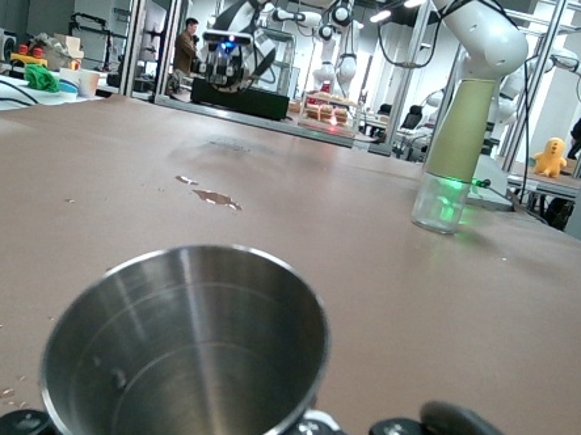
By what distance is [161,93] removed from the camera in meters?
2.42

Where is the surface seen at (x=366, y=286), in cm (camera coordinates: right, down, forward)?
(7.0, 6.4, 47.7)

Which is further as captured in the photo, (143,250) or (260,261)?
(143,250)

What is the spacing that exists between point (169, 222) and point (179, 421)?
420mm

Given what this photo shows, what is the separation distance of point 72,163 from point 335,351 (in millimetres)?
496

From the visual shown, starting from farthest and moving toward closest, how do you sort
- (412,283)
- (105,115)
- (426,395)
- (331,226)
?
(105,115), (331,226), (412,283), (426,395)

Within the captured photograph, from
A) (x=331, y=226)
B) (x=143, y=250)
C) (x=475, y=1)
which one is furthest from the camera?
(x=475, y=1)

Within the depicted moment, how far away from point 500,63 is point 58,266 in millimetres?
981

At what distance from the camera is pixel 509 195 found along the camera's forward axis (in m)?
1.28

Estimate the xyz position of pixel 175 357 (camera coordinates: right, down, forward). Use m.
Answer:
(-0.028, 0.033, 0.120)

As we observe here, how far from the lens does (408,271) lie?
0.55 meters

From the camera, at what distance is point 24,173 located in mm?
568

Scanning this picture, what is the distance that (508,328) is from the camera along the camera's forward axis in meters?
0.46

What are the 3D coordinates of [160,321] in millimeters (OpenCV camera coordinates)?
(-31, 24, 118)

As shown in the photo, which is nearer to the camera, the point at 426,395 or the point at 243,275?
the point at 243,275

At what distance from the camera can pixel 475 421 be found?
85 mm

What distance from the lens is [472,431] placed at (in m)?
0.08

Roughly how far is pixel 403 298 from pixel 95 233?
28.2 centimetres

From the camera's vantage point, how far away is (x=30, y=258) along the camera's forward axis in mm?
359

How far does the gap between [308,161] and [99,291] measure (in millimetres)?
1184

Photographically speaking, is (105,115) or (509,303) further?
(105,115)

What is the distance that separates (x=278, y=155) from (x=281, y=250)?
0.76m

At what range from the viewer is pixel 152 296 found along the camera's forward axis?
4.58 inches
